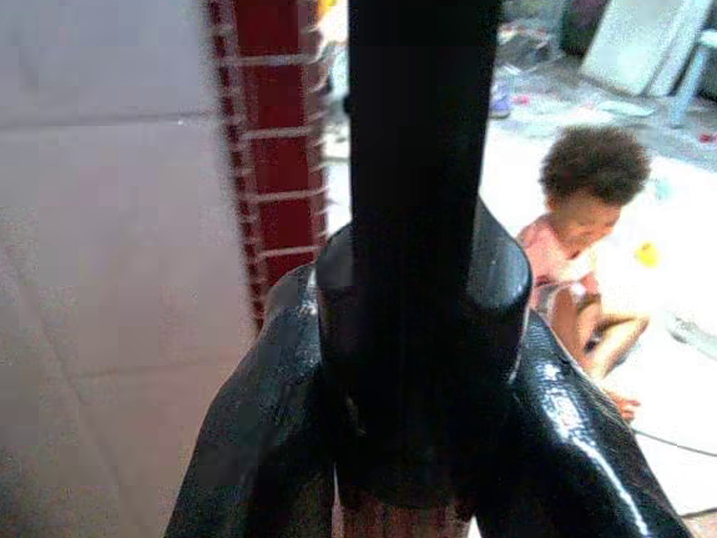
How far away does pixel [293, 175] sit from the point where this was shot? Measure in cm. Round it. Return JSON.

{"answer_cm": 38}

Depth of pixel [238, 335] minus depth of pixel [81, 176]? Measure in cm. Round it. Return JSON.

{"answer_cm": 10}

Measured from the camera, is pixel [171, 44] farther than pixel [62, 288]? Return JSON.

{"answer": false}

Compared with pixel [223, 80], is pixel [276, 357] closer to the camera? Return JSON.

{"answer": true}

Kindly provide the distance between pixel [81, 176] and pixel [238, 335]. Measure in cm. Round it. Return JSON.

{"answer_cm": 19}

